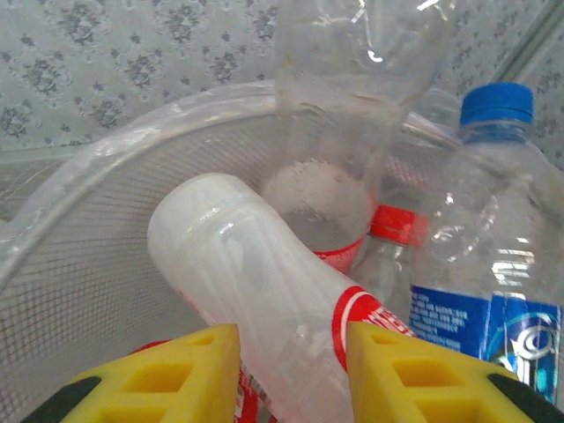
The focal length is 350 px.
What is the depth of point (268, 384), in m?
0.12
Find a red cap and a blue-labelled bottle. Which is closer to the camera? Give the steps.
Red cap: at (394, 224), depth ≈ 20.1 cm
Blue-labelled bottle: at (488, 286), depth ≈ 14.1 cm
Depths: 14.1 < 20.1
Closer to the camera: blue-labelled bottle
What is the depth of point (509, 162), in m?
0.16
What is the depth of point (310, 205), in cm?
18.7
